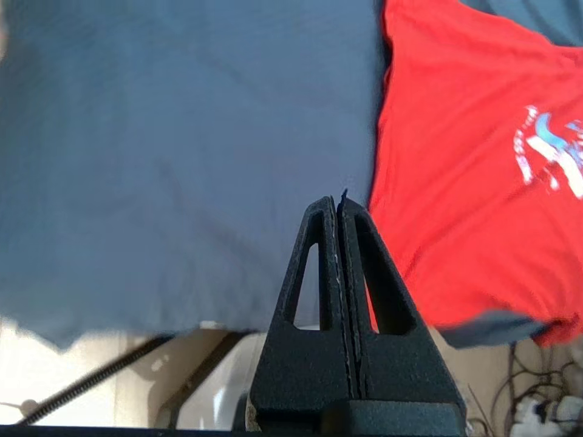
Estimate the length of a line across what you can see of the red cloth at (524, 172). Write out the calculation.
Physical size ≈ 34.3 cm
Opposite edges: (514, 311), (536, 33)
Size in the image = sqrt((536 - 514)^2 + (311 - 33)^2) = 279 px
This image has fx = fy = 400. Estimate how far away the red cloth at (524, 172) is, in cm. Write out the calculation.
Distance = focal length * physical size / size in the image = 400 * 34.3 / 279 = 49.2 cm
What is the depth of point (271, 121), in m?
0.33
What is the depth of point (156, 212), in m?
0.30
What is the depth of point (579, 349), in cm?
135.3
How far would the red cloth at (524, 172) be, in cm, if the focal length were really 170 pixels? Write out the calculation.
Distance = focal length * physical size / size in the image = 170 * 34.3 / 279 = 20.9 cm
